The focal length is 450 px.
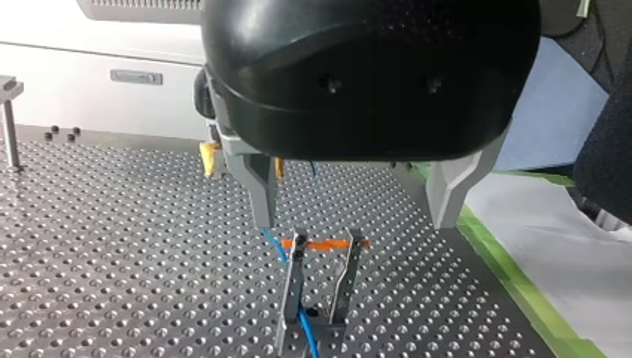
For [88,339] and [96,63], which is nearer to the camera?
[88,339]

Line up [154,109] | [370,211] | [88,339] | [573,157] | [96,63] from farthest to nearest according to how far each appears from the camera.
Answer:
[154,109] > [96,63] > [573,157] > [370,211] > [88,339]

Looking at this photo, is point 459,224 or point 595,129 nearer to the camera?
point 459,224

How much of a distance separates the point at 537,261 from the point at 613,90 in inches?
18.38

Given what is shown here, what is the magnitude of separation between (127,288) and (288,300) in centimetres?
24.5

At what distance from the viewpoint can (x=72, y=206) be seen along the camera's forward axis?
0.49 m

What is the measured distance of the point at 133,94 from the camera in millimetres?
1117

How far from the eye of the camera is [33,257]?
0.41m

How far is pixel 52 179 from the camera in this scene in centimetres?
54.0

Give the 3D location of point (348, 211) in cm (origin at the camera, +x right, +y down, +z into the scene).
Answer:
(3.5, 2.3, 58.9)

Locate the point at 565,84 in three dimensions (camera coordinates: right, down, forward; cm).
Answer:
(55.8, -24.8, 103.7)

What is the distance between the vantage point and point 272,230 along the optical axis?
512mm

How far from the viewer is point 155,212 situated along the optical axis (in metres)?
0.51

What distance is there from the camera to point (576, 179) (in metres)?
0.85

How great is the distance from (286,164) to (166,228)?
0.25m

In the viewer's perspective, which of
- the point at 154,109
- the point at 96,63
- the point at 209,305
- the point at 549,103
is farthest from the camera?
the point at 154,109

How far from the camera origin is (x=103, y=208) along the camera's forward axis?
19.67 inches

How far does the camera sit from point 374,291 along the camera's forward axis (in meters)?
0.44

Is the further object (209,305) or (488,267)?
(488,267)

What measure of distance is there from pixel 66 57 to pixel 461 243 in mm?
981

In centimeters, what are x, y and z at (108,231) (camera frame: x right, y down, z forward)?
(-21.6, 3.9, 46.1)

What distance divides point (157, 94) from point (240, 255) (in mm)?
806

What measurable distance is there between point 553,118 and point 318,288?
0.77 m
